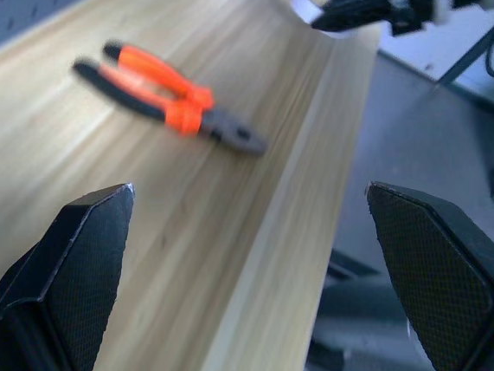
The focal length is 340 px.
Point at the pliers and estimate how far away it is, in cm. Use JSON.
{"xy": [191, 113], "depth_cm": 25.3}
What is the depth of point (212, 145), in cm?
26.9
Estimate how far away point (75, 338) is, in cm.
6.5
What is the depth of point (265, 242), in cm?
23.5
